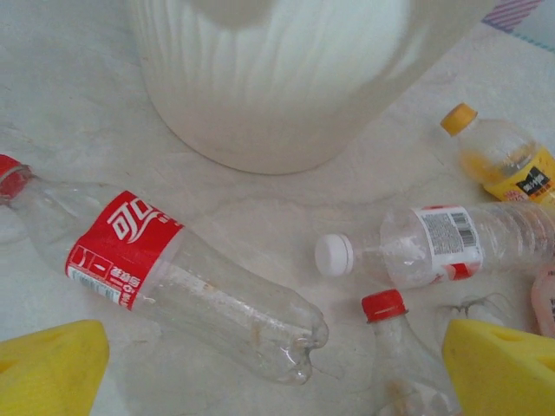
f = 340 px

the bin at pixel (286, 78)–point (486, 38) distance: 17 in
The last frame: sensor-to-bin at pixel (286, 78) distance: 7 in
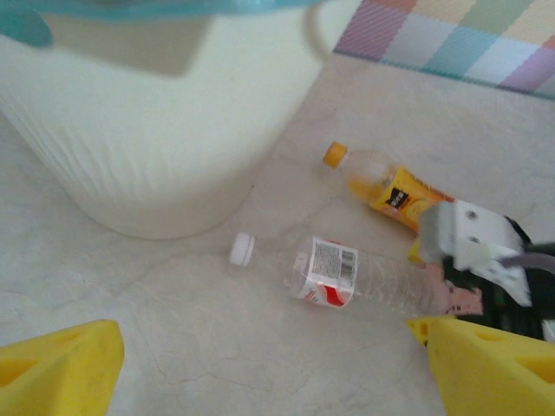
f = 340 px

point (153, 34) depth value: 5 in
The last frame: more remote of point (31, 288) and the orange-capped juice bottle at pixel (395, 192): the orange-capped juice bottle at pixel (395, 192)
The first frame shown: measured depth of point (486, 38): 18 in
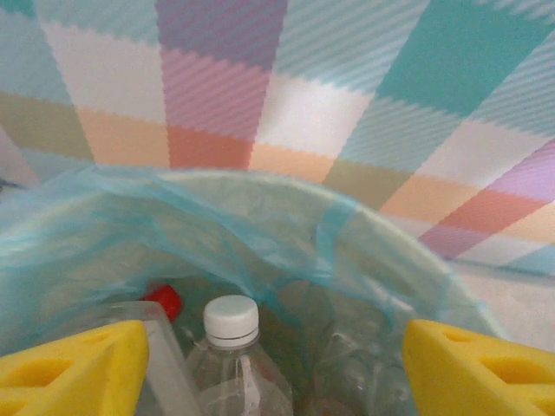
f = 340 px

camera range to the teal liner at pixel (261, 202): 7 in
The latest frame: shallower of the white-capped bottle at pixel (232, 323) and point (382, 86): the white-capped bottle at pixel (232, 323)
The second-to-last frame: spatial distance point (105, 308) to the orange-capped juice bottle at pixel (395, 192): 13 in
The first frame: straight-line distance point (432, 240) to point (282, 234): 5 in
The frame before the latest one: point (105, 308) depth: 12 in
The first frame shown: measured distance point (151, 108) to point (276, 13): 7 in
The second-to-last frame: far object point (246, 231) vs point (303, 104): point (303, 104)
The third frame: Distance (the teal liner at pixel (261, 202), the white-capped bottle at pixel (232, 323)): 3 in
